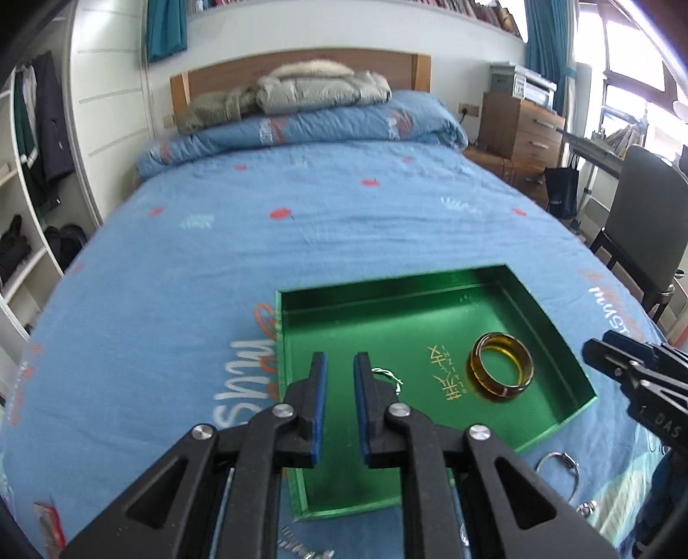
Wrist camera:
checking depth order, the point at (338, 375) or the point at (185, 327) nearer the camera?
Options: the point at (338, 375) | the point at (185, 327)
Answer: the point at (338, 375)
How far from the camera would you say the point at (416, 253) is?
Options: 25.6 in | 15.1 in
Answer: 15.1 in
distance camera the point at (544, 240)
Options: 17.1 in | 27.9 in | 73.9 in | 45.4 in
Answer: 17.1 in
